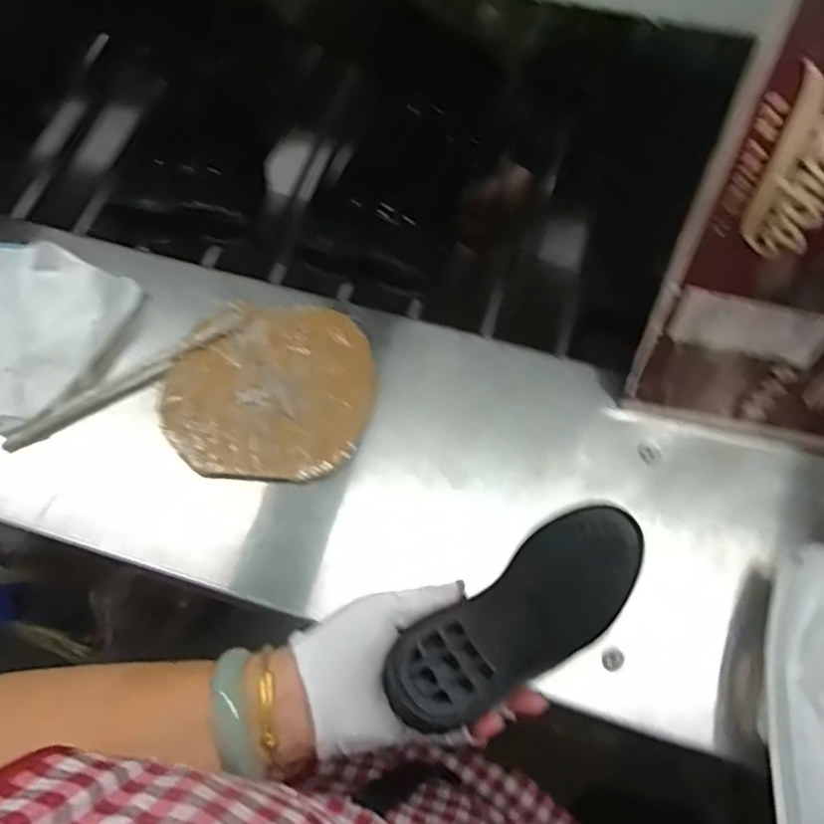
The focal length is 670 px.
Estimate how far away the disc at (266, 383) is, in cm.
50.2
